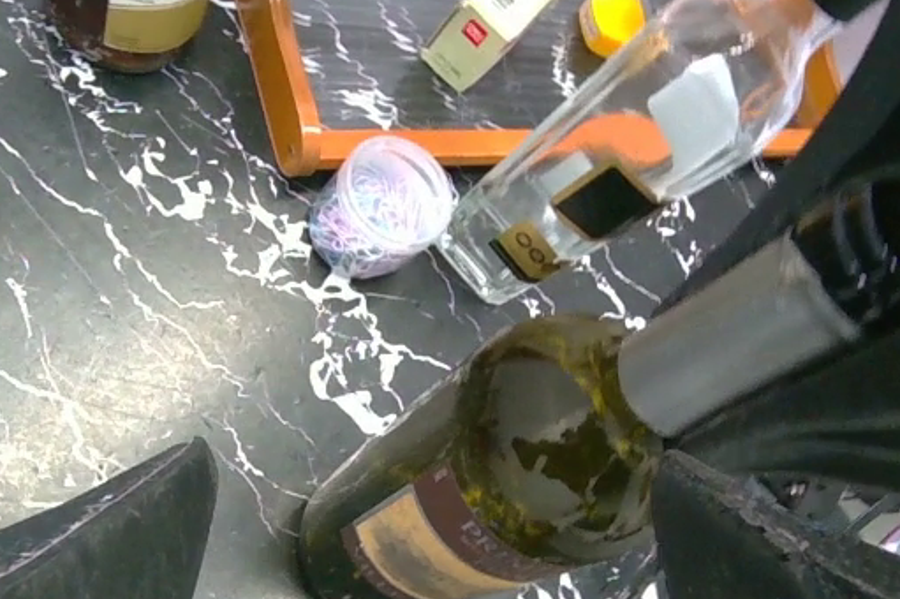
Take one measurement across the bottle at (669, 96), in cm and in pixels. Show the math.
Actual span ~ 6.5 cm
Endpoints: (623, 47), (735, 167)
Span in the image = sqrt((735 - 623)**2 + (167 - 47)**2) = 164 px
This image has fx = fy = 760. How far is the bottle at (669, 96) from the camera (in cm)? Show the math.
Distance from the camera = focal length * actual span / span in the image = 760 * 6.5 / 164 = 30.1 cm
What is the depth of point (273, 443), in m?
0.37
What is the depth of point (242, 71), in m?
0.41
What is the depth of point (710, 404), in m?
0.17
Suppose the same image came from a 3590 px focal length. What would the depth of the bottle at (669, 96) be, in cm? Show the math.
Distance from the camera = focal length * actual span / span in the image = 3590 * 6.5 / 164 = 142.3 cm
